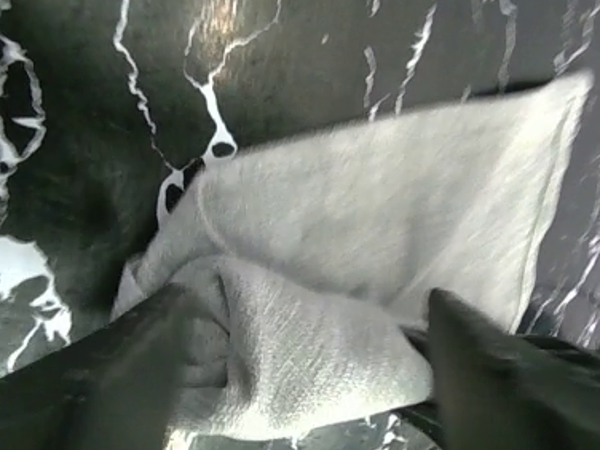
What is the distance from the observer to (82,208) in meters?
0.156

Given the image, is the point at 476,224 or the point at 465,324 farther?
the point at 476,224

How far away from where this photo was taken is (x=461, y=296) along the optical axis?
29.0 centimetres

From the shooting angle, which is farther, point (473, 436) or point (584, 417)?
point (473, 436)

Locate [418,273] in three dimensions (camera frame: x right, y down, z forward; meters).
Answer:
(0.050, 0.020, 0.259)

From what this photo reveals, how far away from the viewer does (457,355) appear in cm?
12.6

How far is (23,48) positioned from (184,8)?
0.038 meters

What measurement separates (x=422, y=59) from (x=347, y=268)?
7.9cm

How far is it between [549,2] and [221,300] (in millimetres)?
175

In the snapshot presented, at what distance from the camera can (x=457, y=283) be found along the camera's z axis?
28.2cm

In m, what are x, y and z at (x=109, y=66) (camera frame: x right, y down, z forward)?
(-0.044, -0.037, 0.144)

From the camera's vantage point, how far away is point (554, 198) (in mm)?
317

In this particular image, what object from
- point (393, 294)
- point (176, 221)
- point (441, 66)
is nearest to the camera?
point (176, 221)

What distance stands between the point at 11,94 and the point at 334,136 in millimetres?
98

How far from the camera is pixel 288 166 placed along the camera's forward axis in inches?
7.59

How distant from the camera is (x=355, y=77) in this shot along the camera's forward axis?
19.3 centimetres

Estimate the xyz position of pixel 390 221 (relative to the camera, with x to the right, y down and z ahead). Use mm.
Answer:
(34, -2, 234)

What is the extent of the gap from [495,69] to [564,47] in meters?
0.047

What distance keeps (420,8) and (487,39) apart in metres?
0.041

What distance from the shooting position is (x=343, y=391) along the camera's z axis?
0.191 metres

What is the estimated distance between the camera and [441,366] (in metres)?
0.140

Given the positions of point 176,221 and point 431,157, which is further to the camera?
point 431,157

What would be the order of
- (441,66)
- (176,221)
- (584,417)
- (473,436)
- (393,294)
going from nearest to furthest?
1. (584,417)
2. (473,436)
3. (176,221)
4. (441,66)
5. (393,294)
